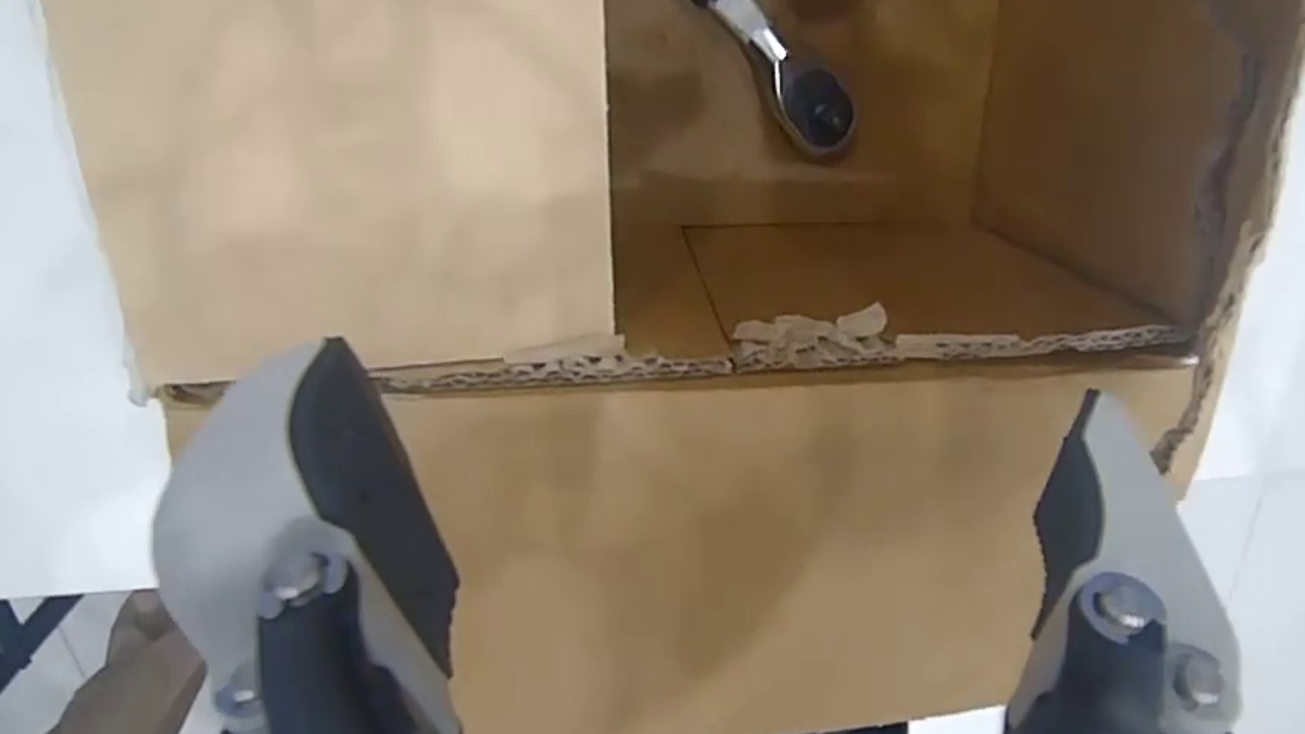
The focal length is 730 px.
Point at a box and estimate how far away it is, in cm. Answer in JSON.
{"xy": [375, 80], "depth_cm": 17.3}
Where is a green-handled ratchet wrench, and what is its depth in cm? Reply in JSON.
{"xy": [805, 97], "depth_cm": 31.3}
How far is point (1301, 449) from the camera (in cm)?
47.5
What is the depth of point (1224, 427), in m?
0.46
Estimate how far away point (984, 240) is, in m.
0.34
